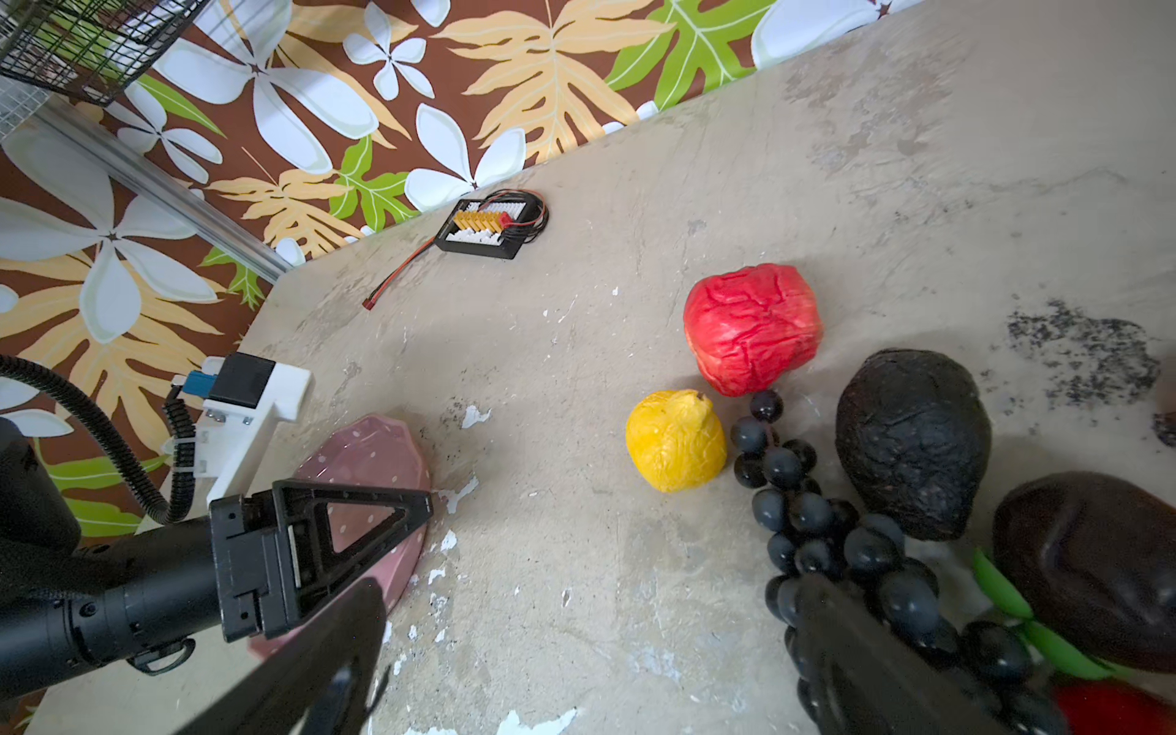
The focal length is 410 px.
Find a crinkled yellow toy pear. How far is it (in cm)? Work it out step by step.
Position in the image: (675, 440)
Endpoints: (630, 454), (721, 424)
Span in pixels = sqrt((721 - 630)**2 + (454 - 424)**2) = 96 px
True span ~ 5.3 cm
Depth = focal length * true span / span in pixels = 410 * 5.3 / 96 = 22.6 cm
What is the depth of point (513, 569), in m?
0.281
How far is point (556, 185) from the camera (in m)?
0.486
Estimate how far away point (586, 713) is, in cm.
22.6
